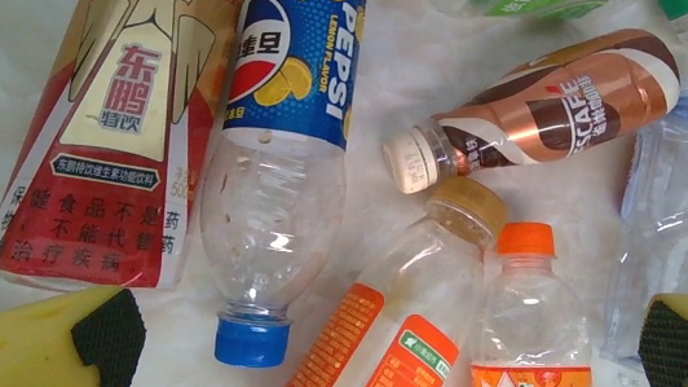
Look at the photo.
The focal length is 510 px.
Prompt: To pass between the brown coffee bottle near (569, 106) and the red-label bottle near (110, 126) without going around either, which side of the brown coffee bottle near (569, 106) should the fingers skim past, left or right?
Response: left

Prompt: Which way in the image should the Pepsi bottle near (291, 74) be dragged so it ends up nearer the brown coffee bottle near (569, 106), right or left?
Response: right

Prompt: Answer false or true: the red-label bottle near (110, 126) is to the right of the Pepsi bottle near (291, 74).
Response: false

